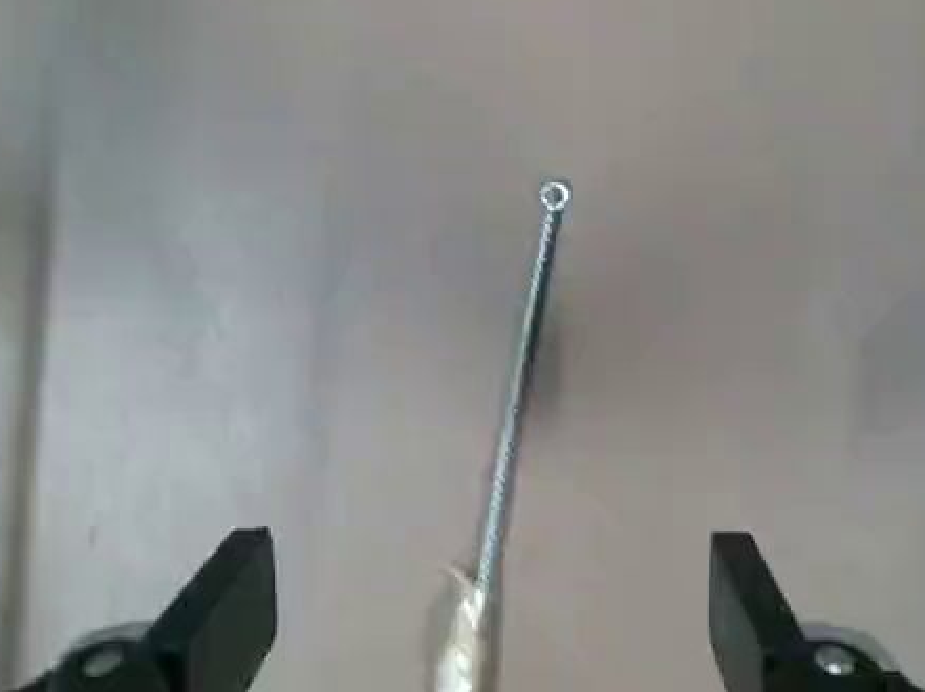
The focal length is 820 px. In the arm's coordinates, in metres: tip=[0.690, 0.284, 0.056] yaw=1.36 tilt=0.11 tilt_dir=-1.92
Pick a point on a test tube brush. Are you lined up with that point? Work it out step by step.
Test tube brush: at (519, 363)
Where the gripper would land: (528, 461)
Offset right in the image ≈ -0.001 m
Offset up in the image ≈ 0.025 m
Image right, in the arm's axes = (cos(yaw), sin(yaw)) = (cos(1.36), sin(1.36)) = (0.209, 0.978)
Image up, in the arm's axes = (-sin(yaw), cos(yaw)) = (-0.978, 0.209)
Move = offset right · image right + offset up · image up = -0.001 · (0.209, 0.978) + 0.025 · (-0.978, 0.209) = (-0.025, 0.004) m
Goal = tip + move = (0.690, 0.284) + (-0.025, 0.004) = (0.665, 0.288) m
Distance to move = √((-0.025)² + 0.004²) = 0.025 m
Lined up (within 0.02 m)? 0.025 ≥ 0.02, so no
